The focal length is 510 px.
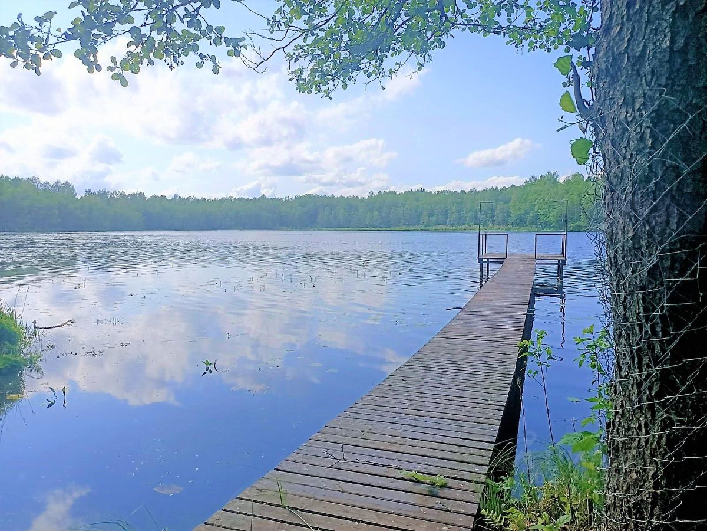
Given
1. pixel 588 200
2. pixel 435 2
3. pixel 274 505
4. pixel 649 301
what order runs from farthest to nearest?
1. pixel 435 2
2. pixel 274 505
3. pixel 588 200
4. pixel 649 301

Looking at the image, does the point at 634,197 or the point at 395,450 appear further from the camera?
the point at 395,450

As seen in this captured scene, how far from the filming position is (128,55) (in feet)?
10.1

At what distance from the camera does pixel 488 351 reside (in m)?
6.89

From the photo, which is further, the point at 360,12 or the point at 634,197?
the point at 360,12

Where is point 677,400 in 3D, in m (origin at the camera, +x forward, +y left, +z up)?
(1.83, -1.16, -0.48)

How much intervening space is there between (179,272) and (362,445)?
20.6 metres

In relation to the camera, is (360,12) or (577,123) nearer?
(577,123)

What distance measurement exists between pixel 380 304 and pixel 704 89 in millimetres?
13360

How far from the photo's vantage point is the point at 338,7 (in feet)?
12.5

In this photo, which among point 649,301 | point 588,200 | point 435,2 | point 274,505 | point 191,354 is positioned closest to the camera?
point 649,301

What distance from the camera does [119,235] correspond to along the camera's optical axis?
6938 centimetres

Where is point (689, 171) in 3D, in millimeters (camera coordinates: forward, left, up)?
(1716, -1127, 316)

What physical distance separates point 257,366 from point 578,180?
725 cm

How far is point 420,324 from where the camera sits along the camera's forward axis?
1233 centimetres

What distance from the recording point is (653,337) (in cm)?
186

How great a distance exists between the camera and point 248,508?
9.88ft

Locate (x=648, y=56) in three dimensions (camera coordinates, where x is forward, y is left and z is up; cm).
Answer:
(178, -103, 73)

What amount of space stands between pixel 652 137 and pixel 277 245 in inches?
1791

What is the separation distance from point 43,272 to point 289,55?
2207cm

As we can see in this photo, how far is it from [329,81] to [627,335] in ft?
11.3

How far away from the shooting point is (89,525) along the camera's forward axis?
179 inches

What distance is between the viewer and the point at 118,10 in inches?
109
